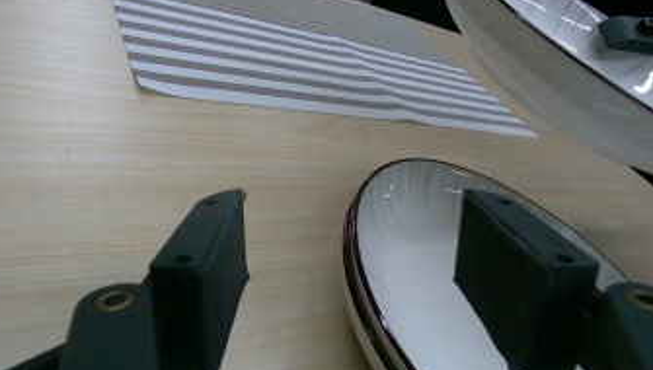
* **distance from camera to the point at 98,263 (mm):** 156
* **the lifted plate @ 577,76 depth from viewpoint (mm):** 181
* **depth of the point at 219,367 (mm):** 79
